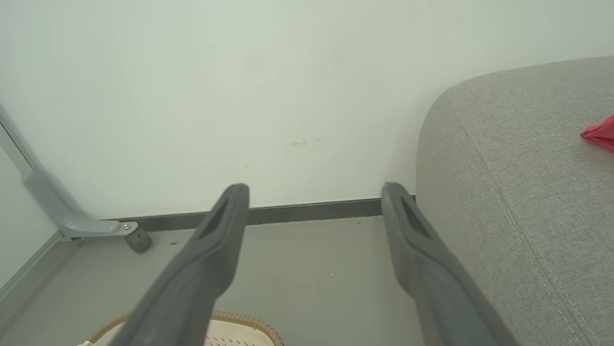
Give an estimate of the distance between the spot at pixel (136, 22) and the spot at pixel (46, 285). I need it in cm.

62.5cm.

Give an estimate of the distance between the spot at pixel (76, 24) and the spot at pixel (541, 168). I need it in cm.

72.9cm.

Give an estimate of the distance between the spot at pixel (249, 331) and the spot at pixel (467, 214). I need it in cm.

30.9cm.

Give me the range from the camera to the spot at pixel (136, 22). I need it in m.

0.578m.

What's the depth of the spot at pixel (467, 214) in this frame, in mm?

315mm.

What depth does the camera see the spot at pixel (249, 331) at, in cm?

43.0cm.

